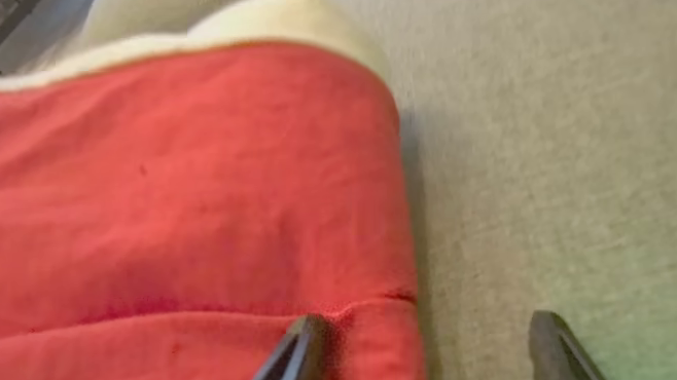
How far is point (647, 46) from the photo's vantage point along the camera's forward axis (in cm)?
13.3

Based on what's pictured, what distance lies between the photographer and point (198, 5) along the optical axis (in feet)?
1.67

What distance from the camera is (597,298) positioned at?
0.10 metres

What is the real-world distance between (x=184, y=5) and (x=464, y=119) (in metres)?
0.43

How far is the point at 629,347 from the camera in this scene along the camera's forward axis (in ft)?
0.28

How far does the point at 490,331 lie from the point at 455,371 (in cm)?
1.2

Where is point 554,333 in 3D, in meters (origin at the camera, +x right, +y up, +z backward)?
(0.040, -0.027, -0.088)

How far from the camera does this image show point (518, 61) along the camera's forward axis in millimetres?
157

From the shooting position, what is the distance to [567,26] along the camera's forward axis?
156mm

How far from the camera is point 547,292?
0.10m

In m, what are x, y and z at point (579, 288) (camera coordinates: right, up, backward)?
(0.050, -0.020, -0.100)

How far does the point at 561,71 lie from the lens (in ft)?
0.47

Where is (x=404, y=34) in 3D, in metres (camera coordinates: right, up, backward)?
(0.025, 0.057, -0.202)

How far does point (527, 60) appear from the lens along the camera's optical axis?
0.15m
